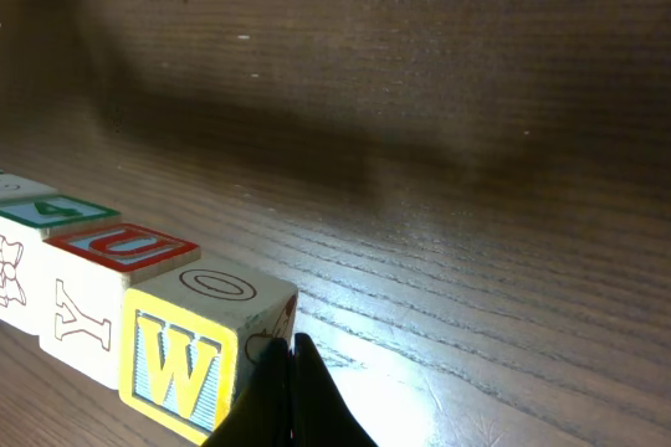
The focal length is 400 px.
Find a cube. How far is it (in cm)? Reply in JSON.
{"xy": [205, 314], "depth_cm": 8.4}
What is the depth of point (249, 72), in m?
0.174
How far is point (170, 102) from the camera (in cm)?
19.3
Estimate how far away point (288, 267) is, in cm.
17.5
